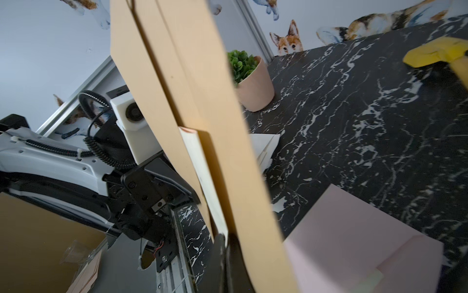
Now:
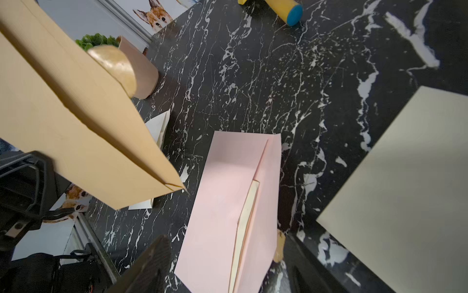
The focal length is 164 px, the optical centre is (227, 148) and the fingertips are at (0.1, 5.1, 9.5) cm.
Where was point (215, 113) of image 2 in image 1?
[336, 165]
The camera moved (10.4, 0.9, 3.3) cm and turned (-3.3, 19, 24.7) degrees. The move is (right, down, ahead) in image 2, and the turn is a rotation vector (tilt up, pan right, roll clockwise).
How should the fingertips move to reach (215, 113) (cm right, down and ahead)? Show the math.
In image 1: (336, 165)
Lens distortion: small
With the camera's turn undone = (336, 165) rotated by (3.3, -19, -24.7) degrees = (267, 124)
Parallax in x = 267 − 215 = 52 px
Pixels from centre = 267 − 227 = 40 px
Depth = (focal length × move right − pixels from centre × move ahead) / parallax = (164 × 10.4 − 40 × 3.3) / 52 = (1705.6 − 132) / 52 = 1573.6 / 52 = 30.3 cm
Right of the camera ≈ -2.1 cm
Down from the camera ≈ -6.0 cm
Offset = (right, down, depth) − fingertips = (-2.1, -6.0, 30.3) − (0.1, 5.1, 9.5) = (-2.2, -11.1, 20.8) cm
Would the fingertips close on that exact spot? no
